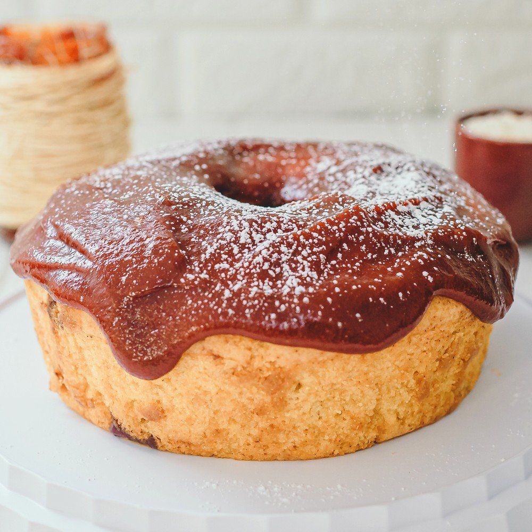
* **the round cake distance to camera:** 44.8 cm
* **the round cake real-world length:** 20.0 cm
